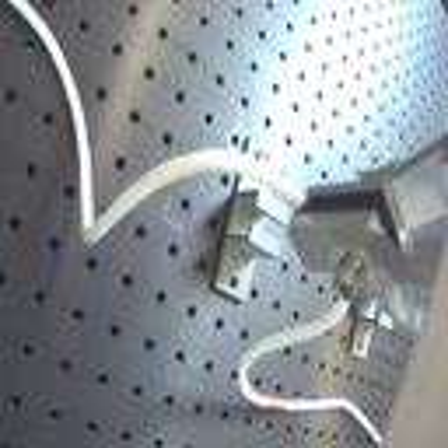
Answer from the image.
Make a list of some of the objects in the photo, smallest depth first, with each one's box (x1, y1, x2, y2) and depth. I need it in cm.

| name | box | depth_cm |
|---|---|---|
| metal mounting bracket | [214, 178, 294, 301] | 24.8 |
| metal mounting bracket | [350, 294, 396, 360] | 35.5 |

